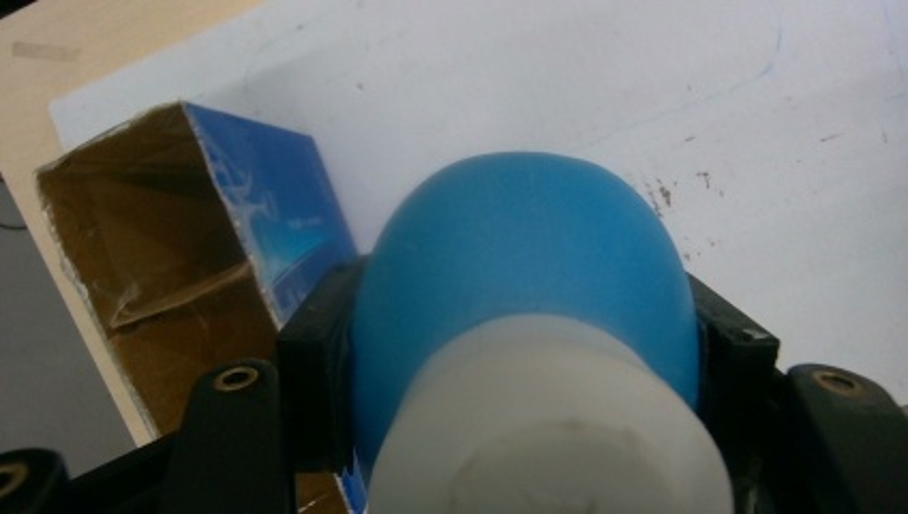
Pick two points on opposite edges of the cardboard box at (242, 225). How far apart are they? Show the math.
Physical size ~ 18.0 cm
Opposite edges: (89, 307), (327, 181)
Size in pixels = sqrt((327 - 89)**2 + (307 - 181)**2) = 269 px
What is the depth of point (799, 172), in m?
0.369
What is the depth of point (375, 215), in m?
0.401
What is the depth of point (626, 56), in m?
0.367
